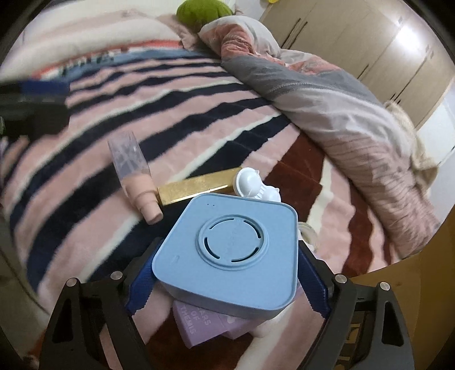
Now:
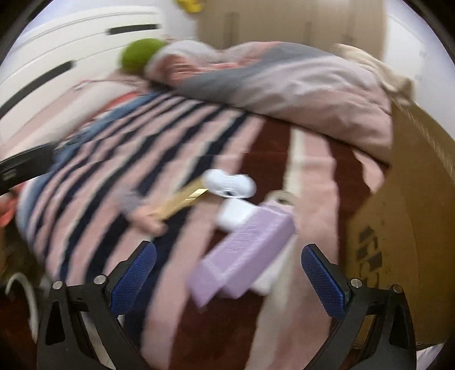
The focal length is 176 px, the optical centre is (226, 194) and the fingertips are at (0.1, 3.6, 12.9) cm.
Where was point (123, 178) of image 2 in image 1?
[129, 126]
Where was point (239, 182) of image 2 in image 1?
[268, 195]
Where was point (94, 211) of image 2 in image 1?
[79, 152]
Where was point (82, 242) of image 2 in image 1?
[47, 187]
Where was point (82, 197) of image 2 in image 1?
[72, 126]
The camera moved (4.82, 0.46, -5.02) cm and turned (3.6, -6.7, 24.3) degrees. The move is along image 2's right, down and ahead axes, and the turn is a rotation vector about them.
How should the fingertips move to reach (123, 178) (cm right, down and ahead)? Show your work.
Match in image 1: (129, 126)
Lens distortion: large, but it mostly cancels out here
With the camera's turn undone = (129, 126) rotated by (-3.6, 6.7, -24.3) degrees = (140, 180)
Parallax in x = 140 - 123 = 17 px
Pixels from centre = 140 - 226 = -86 px
Depth = (focal length · move right - pixels from centre · move ahead) / parallax = (176 · 4.82 - (-86) · (-5.02)) / 17 = (848.32 - 431.72) / 17 = 416.6 / 17 = 24.5 cm
Right of the camera ≈ -16.5 cm
Down from the camera ≈ -2.4 cm
From the fingertips = (right, down, depth) - fingertips = (-16.5, -2.4, 24.5) - (0.1, 3.6, 12.9) = (-16.6, -6.0, 11.6) cm
Between the fingers? no
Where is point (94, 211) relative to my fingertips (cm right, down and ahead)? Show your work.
Match in image 1: (79, 152)
Lens distortion: too large to triangulate
Depth by eye ≈ 20.3 cm
Right of the camera ≈ -19.4 cm
Down from the camera ≈ 2.5 cm
From the fingertips = (right, down, depth) - fingertips = (-19.4, 2.5, 20.3) - (0.1, 3.6, 12.9) = (-19.5, -1.1, 7.4) cm
Between the fingers? no
